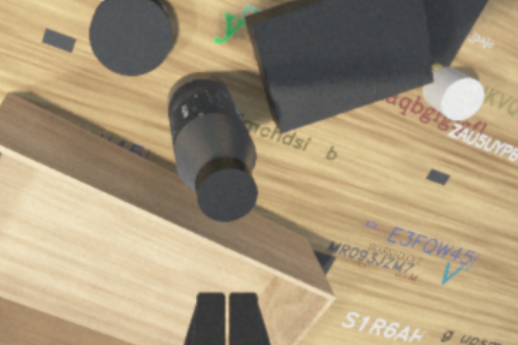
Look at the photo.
Gripper vs the cap located at (130, 33) in the camera picture: move up or move down to point straight at it?
up
What offset, measured in the gripper's frame, separates the fingertips from the cap located at (453, 94), in cm? Positive means right and up and forward.
15.9, 2.7, 22.4
Would a 40 cm advance of the TCP along its approach vector fall short of the cap located at (130, 33)? Answer yes or no.
no
What's the range from the camera to the bin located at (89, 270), in cm?
40.8
Horizontal and vertical move so the jaws point at the bottle, in cm? Positive means right and up.
-0.7, 1.7
To get the box located at (342, 47) straight ahead of the gripper, up or down in its camera view?
up
if the hand moves 9 cm straight ahead, does it still fall short of the bottle
Answer yes or no.
yes
